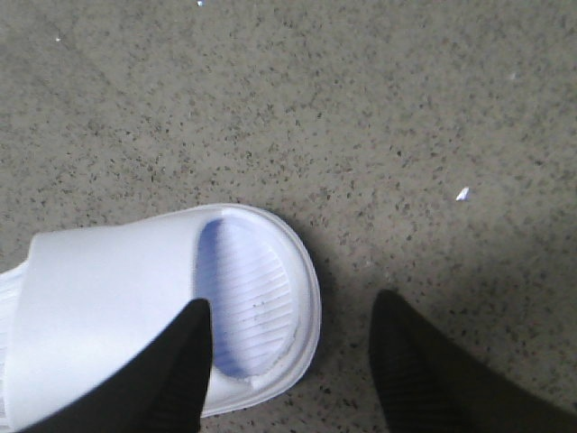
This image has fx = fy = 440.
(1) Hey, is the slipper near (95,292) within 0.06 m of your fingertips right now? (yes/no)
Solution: no
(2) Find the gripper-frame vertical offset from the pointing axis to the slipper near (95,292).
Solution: 0.029 m down
